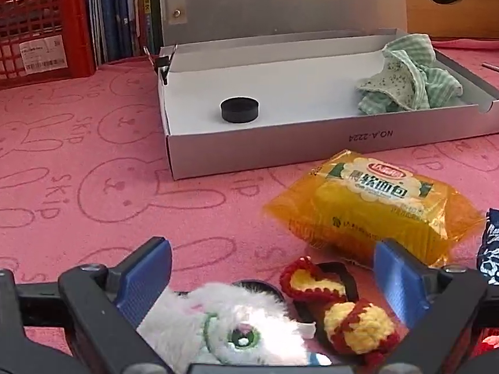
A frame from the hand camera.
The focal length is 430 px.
[INFO] farther item, the small black round lid seen at x=234, y=109 vs the yellow snack pack: small black round lid
[INFO] Euclidean distance the small black round lid seen at x=234, y=109 to the yellow snack pack seen at x=353, y=203 (mm): 190
[INFO] the yellow snack pack grasp width (mm): 55
